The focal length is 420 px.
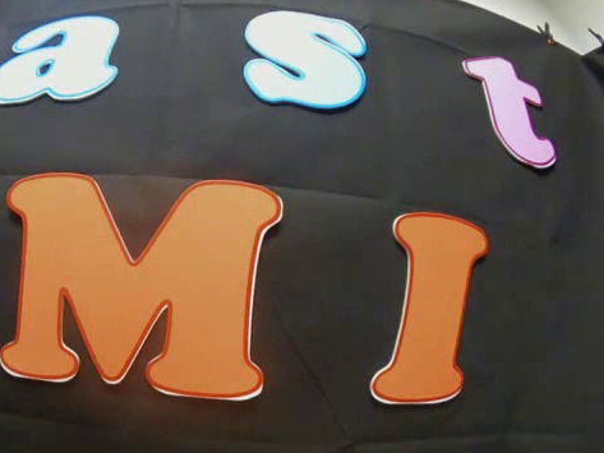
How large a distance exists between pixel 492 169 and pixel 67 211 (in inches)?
24.62

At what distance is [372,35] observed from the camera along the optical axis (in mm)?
632

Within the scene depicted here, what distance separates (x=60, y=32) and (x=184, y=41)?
21.6cm

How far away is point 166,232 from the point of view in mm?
476

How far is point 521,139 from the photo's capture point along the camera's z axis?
651 millimetres

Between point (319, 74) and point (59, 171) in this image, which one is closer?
point (59, 171)

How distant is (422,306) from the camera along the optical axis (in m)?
0.530

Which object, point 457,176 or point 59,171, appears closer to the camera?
point 59,171

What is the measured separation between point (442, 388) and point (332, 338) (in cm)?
19.2

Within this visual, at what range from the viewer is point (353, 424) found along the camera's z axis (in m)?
0.495

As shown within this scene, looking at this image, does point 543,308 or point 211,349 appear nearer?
point 211,349

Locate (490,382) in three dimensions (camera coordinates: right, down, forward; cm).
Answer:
(30.5, 24.0, 54.5)

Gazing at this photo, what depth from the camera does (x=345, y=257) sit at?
1.713ft

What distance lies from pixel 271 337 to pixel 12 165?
446mm

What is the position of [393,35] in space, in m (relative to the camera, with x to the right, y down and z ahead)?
(0.182, -0.391, 0.643)

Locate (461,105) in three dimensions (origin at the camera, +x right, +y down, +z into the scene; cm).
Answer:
(27.5, -24.3, 63.1)

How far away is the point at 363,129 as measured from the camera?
573 mm

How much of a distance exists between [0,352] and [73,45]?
550 mm

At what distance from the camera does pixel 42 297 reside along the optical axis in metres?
0.437

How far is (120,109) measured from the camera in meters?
0.515

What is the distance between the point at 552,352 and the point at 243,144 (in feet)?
2.000
